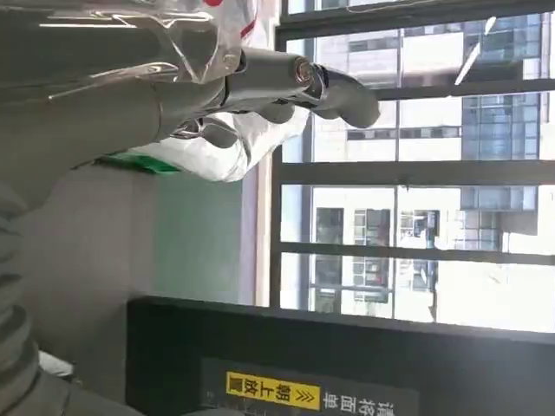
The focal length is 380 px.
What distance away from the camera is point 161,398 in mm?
375

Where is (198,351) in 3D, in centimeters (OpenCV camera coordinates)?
(-7.7, 14.0, 36.6)

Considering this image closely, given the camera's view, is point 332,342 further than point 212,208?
No

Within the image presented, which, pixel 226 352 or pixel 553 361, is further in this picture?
pixel 226 352

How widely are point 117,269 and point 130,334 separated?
70 mm

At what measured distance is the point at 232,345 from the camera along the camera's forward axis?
0.357m

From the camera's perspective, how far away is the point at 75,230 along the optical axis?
33.2 centimetres

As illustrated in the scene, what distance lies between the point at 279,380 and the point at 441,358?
0.143m

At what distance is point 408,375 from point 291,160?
2.292m

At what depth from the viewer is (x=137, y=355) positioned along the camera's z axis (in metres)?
0.386

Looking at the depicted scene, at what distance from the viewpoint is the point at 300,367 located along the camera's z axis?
1.112 feet

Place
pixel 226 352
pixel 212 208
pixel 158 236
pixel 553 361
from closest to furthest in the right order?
pixel 553 361 → pixel 226 352 → pixel 158 236 → pixel 212 208

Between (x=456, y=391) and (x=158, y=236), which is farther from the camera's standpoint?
(x=158, y=236)

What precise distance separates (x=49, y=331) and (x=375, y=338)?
0.273m

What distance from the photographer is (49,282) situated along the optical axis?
12.03 inches

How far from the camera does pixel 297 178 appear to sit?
8.389ft

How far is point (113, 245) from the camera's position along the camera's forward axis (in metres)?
0.382

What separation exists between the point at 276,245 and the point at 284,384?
2.339 m

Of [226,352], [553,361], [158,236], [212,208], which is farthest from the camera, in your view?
[212,208]

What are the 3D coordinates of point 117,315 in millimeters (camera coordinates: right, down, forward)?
(-166, 111, 388)

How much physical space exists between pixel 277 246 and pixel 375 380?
235.9cm

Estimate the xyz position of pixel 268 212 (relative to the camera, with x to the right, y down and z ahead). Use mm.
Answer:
(-63, 34, 2668)

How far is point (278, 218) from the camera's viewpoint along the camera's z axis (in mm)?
2660
